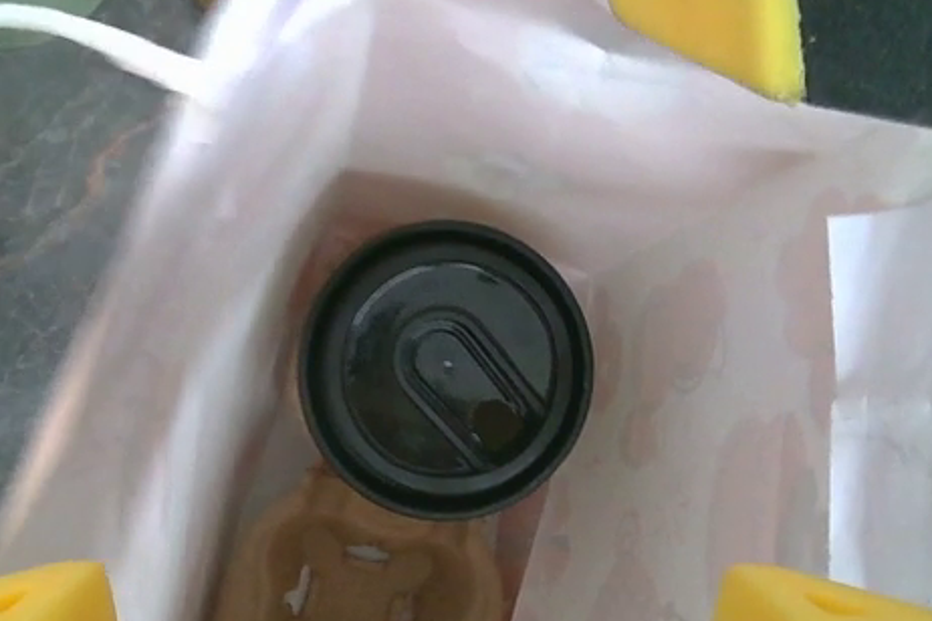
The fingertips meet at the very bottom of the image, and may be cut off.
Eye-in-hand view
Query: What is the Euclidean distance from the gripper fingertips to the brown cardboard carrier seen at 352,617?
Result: 245 millimeters
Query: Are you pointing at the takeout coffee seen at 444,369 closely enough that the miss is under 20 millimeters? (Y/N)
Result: N
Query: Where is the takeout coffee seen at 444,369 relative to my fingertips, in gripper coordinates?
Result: right by 9 millimeters / down by 42 millimeters / forward by 125 millimeters
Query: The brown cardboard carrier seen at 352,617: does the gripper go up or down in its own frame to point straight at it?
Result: down
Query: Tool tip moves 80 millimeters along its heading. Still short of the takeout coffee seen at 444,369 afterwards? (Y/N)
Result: Y
